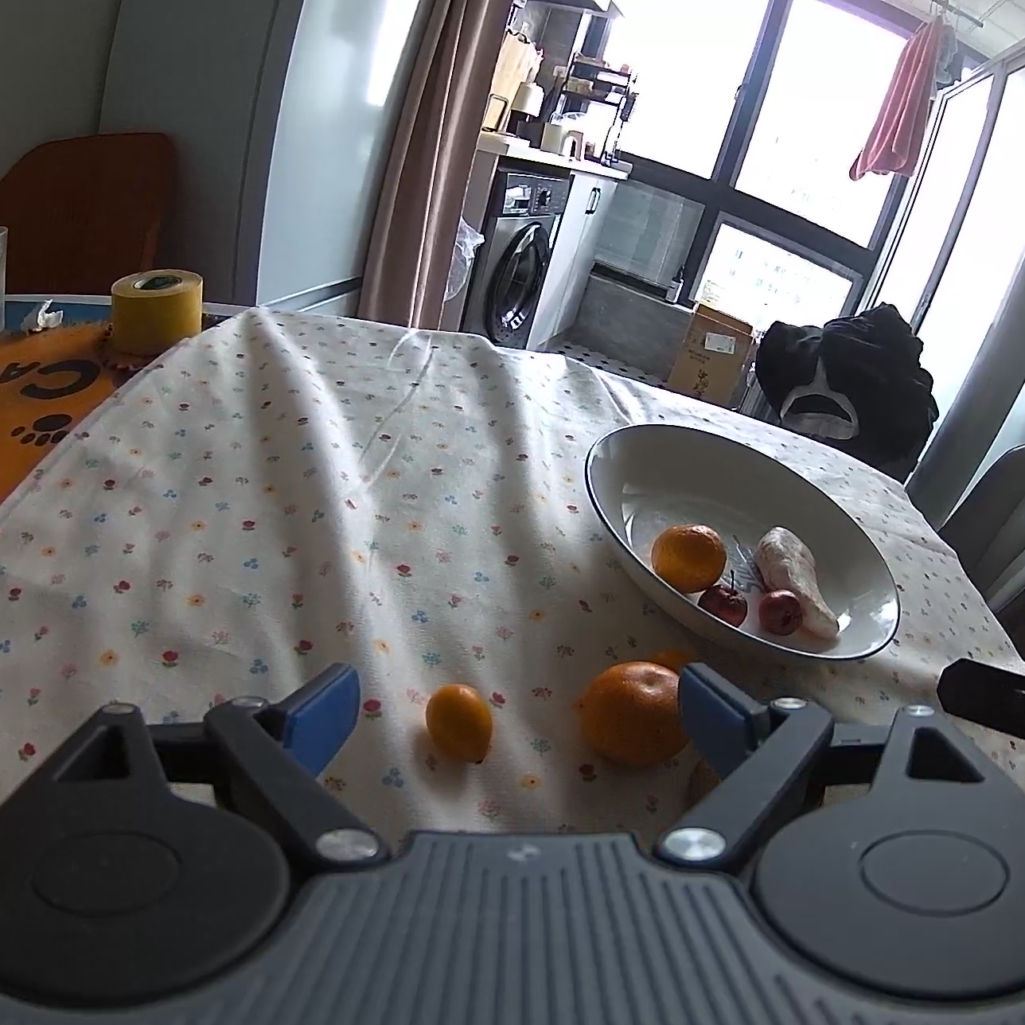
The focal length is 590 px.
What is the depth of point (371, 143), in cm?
92.5
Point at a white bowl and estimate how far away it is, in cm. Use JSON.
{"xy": [688, 454], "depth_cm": 38.7}
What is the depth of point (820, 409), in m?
1.161
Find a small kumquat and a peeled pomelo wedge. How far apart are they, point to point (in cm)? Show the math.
Small kumquat: at (459, 722), depth ≈ 20.0 cm
Peeled pomelo wedge: at (796, 582), depth ≈ 30.7 cm
Difference in the image plane ≈ 18.1 cm
Depth difference = 30.7 − 20.0 = 10.7 cm
Straight-line distance = √(difference in the image plane² + depth difference²) = √(18.1² + 10.7²) = 21.0 cm
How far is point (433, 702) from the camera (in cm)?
20.4
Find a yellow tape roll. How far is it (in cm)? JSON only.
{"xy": [157, 311], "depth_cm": 36.9}
